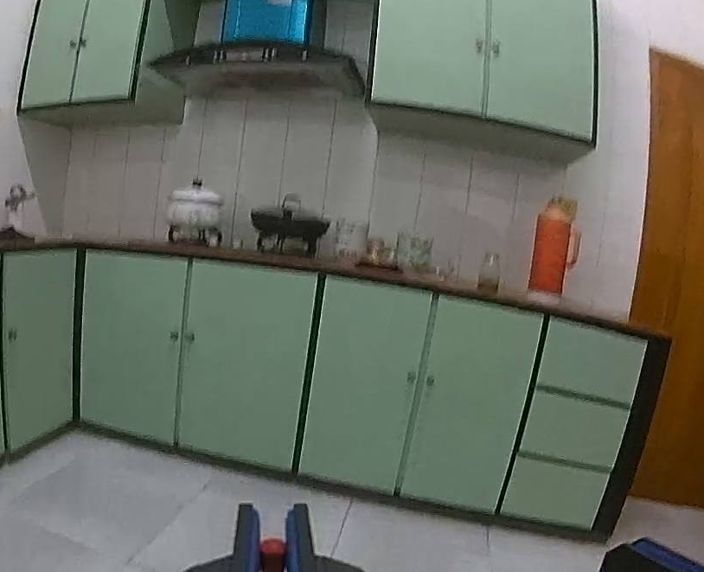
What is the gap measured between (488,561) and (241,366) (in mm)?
1061

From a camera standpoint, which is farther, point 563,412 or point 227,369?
point 227,369

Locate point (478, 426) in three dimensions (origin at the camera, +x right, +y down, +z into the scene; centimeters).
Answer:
(42.8, 44.6, 168.4)

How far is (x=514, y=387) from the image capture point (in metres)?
1.660

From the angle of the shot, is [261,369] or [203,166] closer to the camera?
[261,369]

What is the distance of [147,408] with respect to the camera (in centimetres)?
187.7

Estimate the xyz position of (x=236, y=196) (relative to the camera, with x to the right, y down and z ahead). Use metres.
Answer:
(-0.502, -0.413, 2.329)

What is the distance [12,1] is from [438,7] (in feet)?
5.924

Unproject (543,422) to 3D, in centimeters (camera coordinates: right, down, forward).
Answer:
(64.9, 42.4, 165.2)

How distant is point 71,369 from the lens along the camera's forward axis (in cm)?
187.7

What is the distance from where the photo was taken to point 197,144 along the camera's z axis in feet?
7.718

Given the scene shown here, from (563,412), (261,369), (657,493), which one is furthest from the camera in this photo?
(657,493)

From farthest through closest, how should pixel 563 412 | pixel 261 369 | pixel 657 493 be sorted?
pixel 657 493 → pixel 261 369 → pixel 563 412

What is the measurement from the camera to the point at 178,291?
1.821m

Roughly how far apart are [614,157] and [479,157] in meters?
0.612

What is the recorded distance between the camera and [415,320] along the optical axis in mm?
1699

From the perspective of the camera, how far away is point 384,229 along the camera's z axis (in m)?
2.249

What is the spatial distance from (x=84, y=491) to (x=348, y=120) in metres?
1.796

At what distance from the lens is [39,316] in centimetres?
165.3

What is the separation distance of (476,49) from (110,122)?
1679mm

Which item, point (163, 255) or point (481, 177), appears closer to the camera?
point (163, 255)

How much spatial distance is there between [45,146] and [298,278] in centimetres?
155.3

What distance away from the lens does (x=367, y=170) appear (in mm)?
2248
